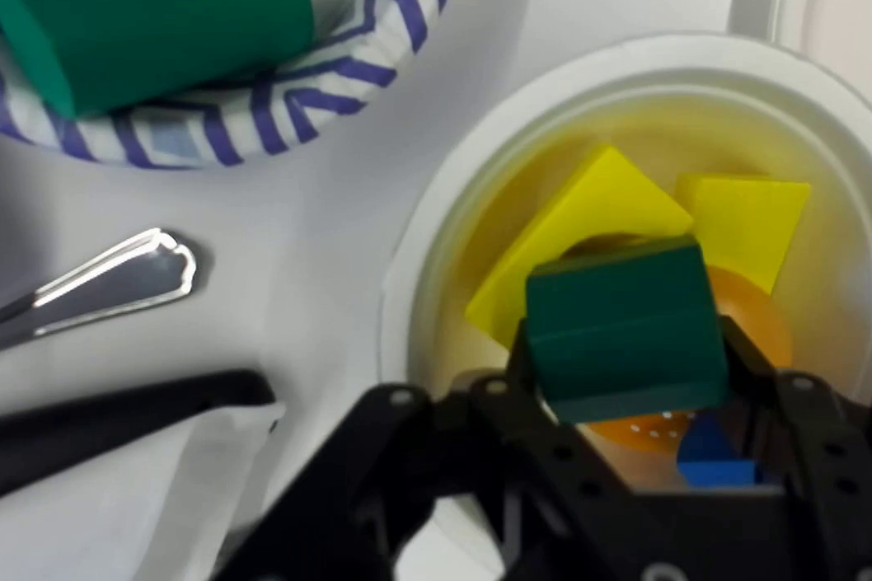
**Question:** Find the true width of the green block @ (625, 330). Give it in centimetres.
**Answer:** 4.4cm wide.

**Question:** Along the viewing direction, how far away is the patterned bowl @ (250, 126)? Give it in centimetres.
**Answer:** Around 14.8cm.

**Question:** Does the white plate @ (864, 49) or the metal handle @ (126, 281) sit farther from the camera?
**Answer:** The white plate lies farther out.

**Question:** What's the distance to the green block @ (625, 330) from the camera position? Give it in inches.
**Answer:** Roughly 5.5in from the viewpoint.

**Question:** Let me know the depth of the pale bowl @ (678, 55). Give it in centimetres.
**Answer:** It's roughly 14.0cm from the lens.

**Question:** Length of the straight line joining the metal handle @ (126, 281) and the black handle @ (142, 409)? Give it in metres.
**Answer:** Straight line: 0.040m.

